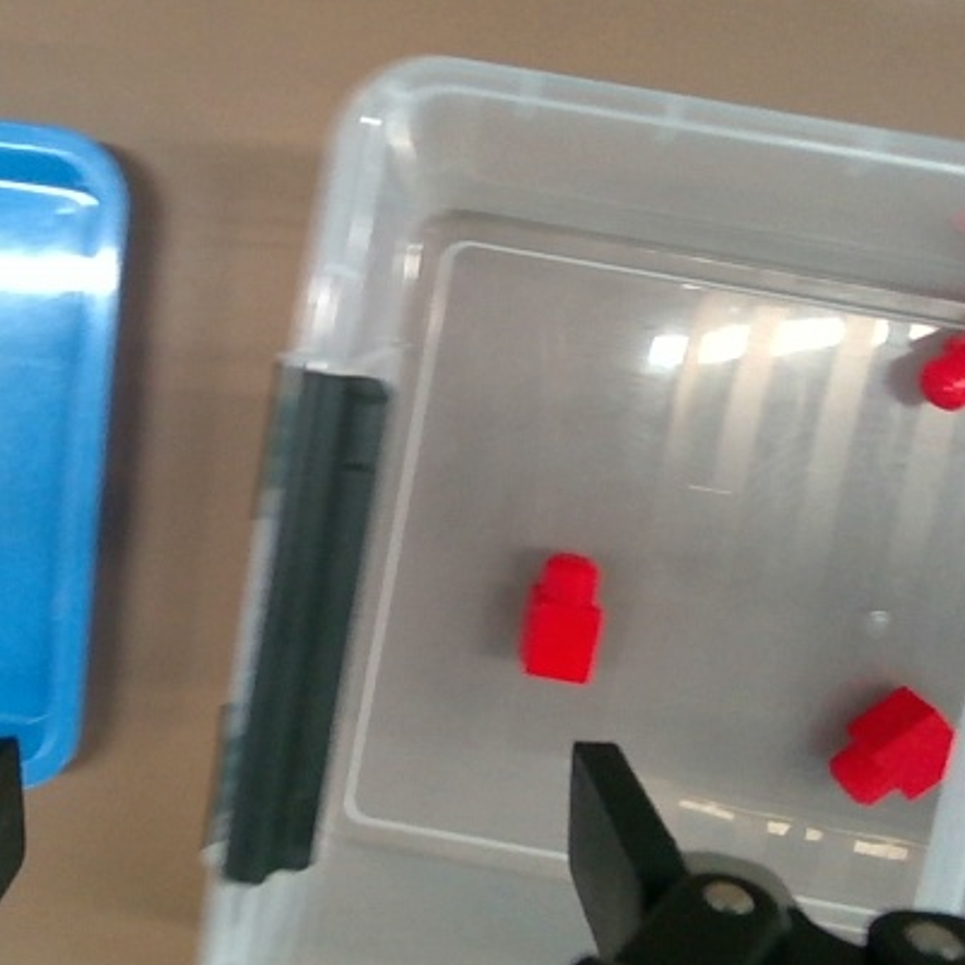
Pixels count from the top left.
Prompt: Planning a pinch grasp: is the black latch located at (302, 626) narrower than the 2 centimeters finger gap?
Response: No.

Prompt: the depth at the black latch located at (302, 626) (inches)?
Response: The depth is 12.2 inches.

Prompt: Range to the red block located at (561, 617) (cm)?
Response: 43.1 centimeters, roughly.

